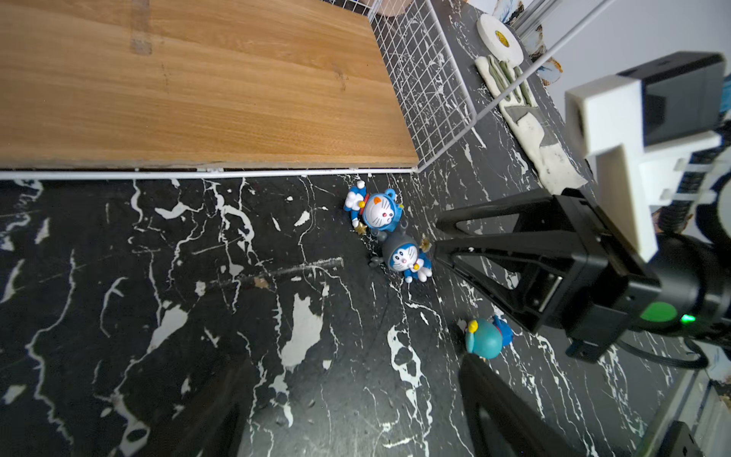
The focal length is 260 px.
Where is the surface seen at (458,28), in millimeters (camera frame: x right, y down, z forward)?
(181, -327, 459)

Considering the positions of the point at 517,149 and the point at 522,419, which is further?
the point at 517,149

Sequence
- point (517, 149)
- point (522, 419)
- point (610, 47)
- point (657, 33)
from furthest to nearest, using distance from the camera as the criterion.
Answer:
point (610, 47) > point (657, 33) > point (517, 149) > point (522, 419)

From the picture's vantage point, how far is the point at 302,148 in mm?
200

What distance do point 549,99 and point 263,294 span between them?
0.703 m

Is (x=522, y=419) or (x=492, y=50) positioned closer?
(x=522, y=419)

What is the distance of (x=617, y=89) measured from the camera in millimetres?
107

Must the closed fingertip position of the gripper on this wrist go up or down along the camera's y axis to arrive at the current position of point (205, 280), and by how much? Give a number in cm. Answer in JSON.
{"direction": "up", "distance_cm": 1.9}

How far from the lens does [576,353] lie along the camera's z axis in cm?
14.6

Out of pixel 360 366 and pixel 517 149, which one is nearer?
pixel 360 366

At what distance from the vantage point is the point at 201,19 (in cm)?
19.7

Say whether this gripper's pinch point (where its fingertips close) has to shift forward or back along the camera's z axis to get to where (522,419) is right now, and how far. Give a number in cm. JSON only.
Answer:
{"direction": "back", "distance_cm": 2.9}

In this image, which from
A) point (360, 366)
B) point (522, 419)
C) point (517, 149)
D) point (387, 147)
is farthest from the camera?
point (517, 149)

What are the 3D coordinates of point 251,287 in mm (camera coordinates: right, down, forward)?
(-67, 38, 162)

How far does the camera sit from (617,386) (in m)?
0.314

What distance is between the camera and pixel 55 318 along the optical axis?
0.391ft

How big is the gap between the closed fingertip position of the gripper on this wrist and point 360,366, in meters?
0.093

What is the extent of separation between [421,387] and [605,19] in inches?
30.16

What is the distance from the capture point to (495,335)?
210 mm

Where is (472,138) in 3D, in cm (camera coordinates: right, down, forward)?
(15.8, -10.9, 35.2)

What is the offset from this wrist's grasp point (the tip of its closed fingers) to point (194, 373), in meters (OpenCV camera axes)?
(-0.087, 0.024, 0.040)

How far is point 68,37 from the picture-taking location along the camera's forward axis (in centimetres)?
14.9

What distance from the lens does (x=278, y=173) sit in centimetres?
19.6

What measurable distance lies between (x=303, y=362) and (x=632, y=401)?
1.405ft

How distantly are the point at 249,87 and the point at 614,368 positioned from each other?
1.665 feet

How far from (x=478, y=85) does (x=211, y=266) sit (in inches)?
18.00

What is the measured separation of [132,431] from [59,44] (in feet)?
0.657
